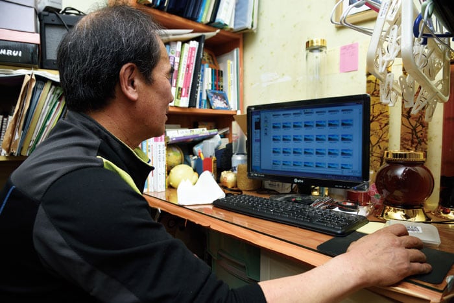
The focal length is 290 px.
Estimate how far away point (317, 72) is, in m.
1.366
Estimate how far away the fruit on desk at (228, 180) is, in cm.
135.9
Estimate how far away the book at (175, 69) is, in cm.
143.7
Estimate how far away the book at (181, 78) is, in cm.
144.8
